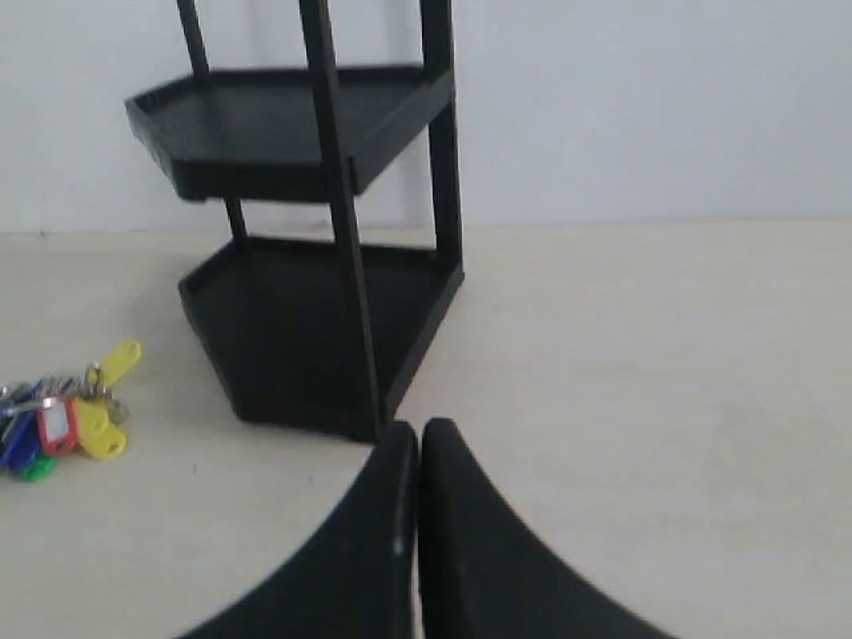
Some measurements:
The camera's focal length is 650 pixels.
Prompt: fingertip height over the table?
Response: I'd estimate 8.2 in.

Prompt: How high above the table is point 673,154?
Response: Its height is 2.8 in.

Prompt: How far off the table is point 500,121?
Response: Its height is 4.3 in.

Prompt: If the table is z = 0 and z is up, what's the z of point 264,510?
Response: It's 0.0 in up.

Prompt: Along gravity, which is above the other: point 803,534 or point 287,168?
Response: Point 287,168 is higher.

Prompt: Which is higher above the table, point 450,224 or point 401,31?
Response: It's point 401,31.

